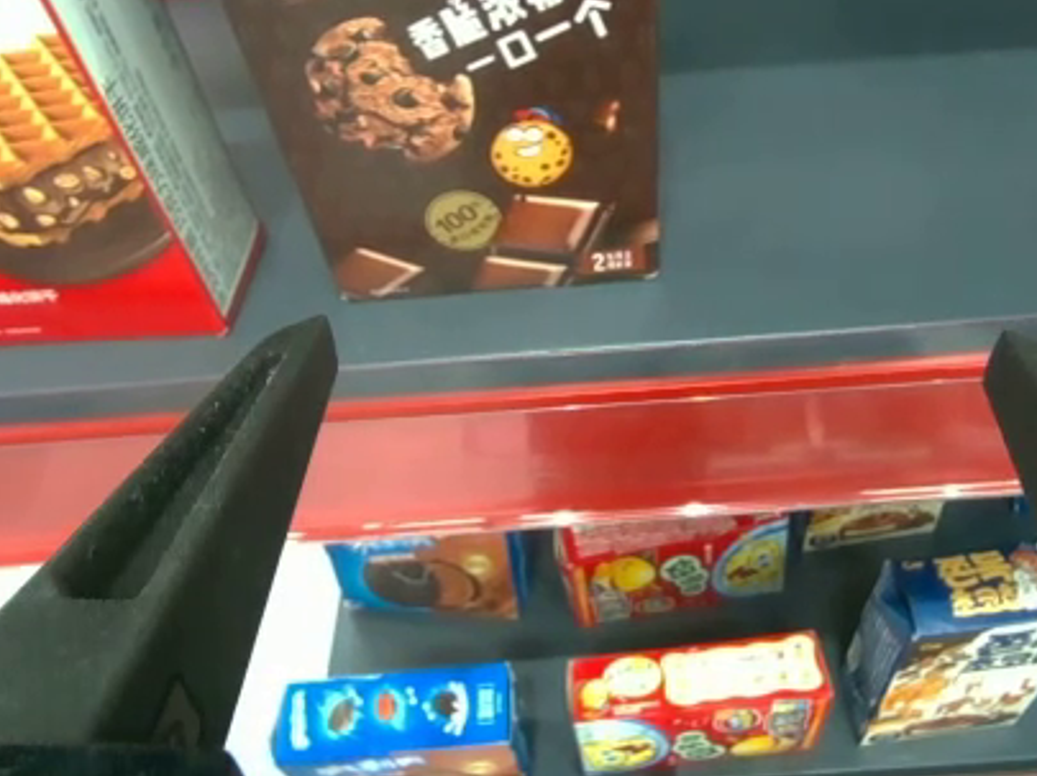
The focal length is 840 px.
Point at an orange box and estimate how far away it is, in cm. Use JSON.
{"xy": [687, 703], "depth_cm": 44.8}
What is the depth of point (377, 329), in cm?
22.3
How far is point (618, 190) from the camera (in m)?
0.21
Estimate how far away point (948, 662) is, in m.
0.43
